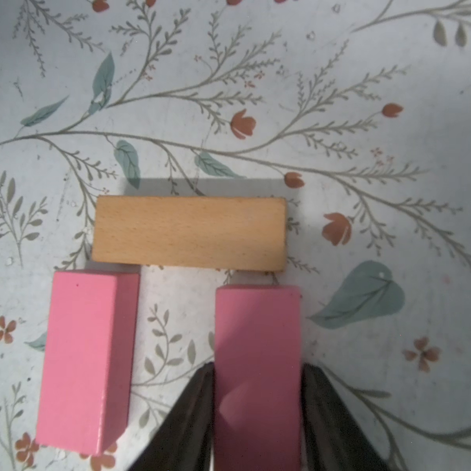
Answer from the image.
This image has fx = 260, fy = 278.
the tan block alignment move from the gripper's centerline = left: 2.8 cm and up: 4.5 cm
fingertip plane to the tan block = 2.3 cm
